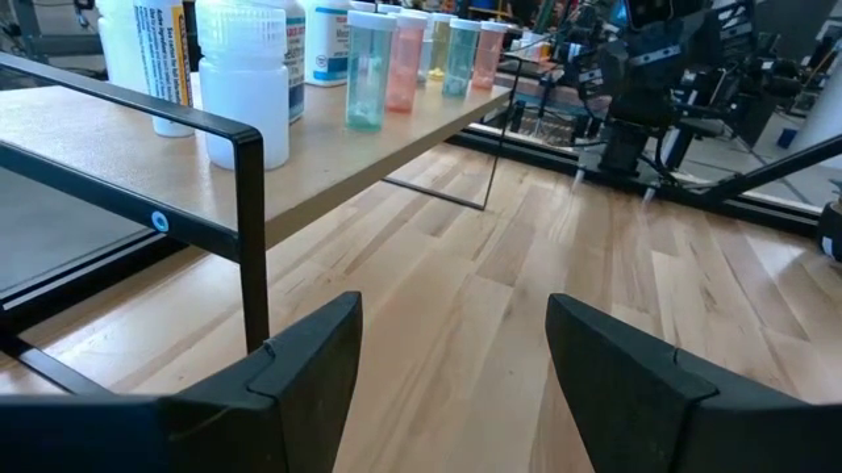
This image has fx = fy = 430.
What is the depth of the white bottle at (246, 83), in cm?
16.0
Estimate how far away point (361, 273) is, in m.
0.376
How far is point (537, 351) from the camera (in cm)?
32.3
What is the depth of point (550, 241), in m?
0.485
